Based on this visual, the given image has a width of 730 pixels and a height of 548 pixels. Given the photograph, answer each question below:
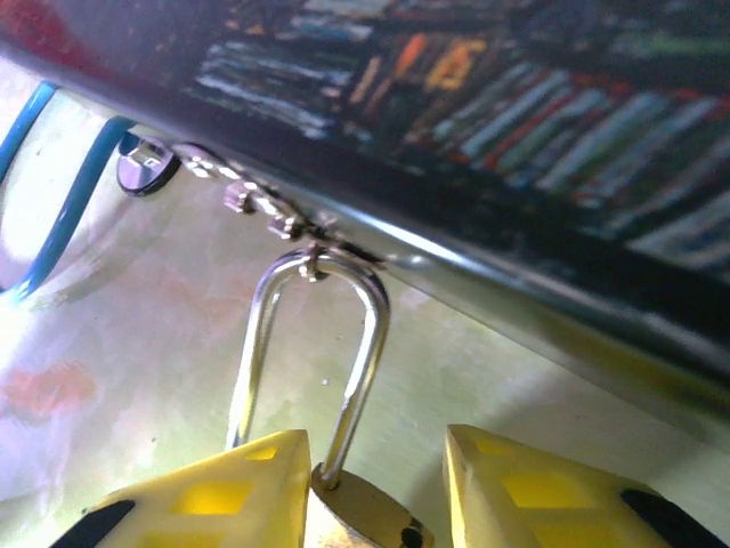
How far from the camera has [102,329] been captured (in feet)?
0.638

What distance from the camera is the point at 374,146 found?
0.038 metres

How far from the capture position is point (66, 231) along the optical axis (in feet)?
0.662

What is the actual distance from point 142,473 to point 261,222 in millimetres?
100

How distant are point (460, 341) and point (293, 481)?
0.056 m

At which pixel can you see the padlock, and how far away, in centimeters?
[363, 512], 9.1 centimeters

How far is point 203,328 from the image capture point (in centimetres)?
16.4

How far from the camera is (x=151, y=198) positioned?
0.206 metres

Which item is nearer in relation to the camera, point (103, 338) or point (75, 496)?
point (75, 496)

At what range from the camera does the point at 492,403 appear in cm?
10.8

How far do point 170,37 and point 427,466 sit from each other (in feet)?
0.342

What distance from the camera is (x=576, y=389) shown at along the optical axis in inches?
3.95

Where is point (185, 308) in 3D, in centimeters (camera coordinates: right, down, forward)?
(-7.1, 1.3, 17.2)

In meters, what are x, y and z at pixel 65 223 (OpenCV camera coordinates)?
(-0.137, -0.023, 0.199)

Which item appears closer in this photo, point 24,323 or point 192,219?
point 192,219

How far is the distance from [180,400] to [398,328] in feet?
0.288

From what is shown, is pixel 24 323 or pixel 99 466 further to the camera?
pixel 24 323

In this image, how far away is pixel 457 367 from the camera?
11.5 cm
